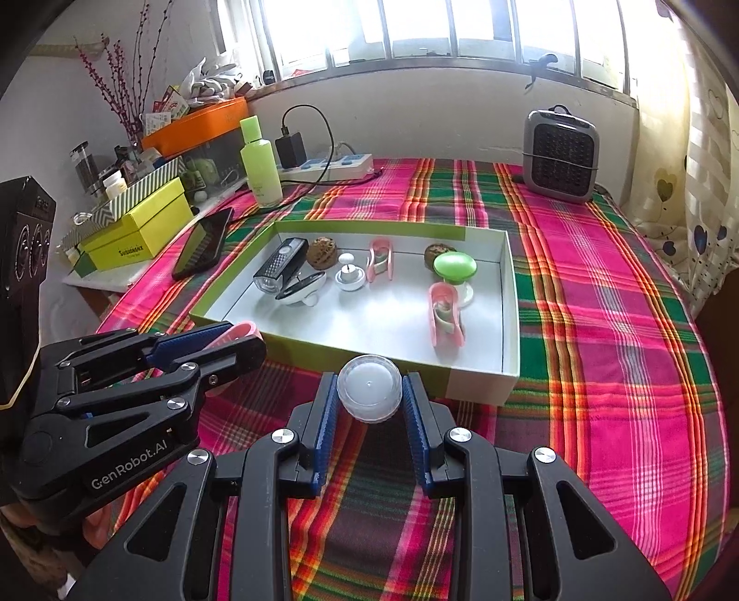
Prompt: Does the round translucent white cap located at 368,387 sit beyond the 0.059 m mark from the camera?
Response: Yep.

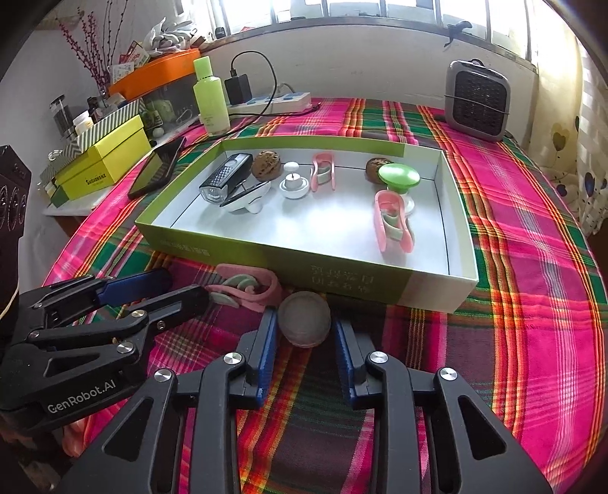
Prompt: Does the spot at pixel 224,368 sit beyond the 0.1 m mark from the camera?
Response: Nope.

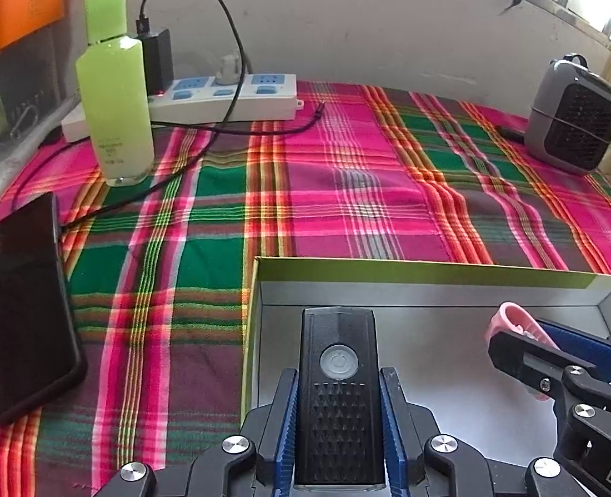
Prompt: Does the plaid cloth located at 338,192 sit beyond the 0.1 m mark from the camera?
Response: Yep.

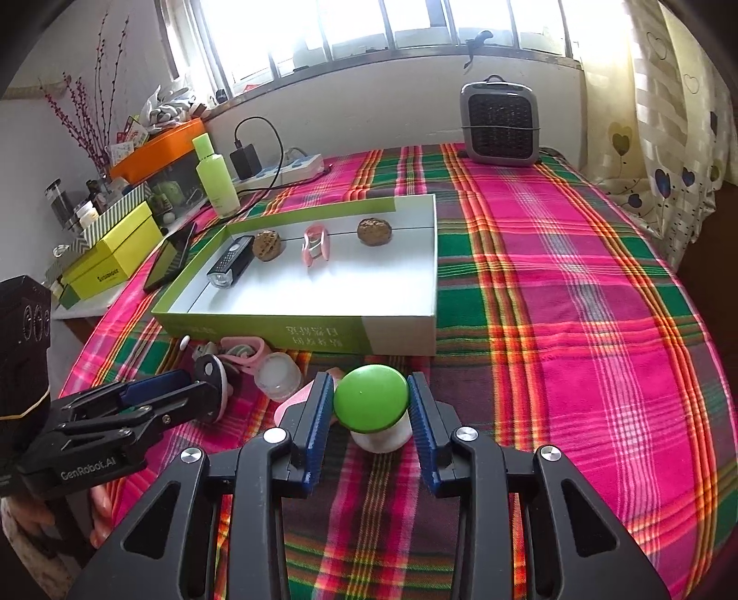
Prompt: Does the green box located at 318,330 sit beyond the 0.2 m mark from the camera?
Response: Nope.

